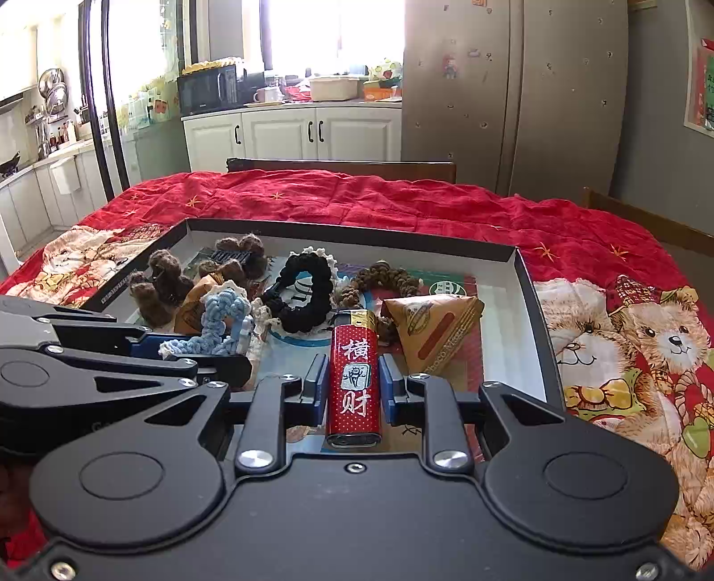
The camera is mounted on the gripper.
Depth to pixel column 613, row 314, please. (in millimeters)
227 millimeters
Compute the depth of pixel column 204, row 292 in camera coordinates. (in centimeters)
20.0 centimeters
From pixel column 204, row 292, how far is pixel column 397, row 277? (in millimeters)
137 millimeters
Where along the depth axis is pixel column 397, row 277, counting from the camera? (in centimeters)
24.7 centimeters
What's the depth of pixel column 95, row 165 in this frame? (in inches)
70.6 inches
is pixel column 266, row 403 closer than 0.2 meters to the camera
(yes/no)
yes
